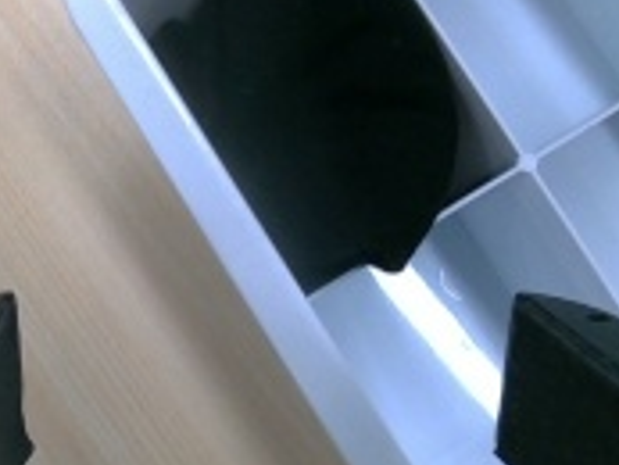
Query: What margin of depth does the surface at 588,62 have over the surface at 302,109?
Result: 66 mm
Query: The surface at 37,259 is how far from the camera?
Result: 215 mm
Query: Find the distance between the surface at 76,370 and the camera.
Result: 212 mm
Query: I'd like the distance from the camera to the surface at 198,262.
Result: 220 mm
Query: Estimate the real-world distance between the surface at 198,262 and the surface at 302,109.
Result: 68 mm
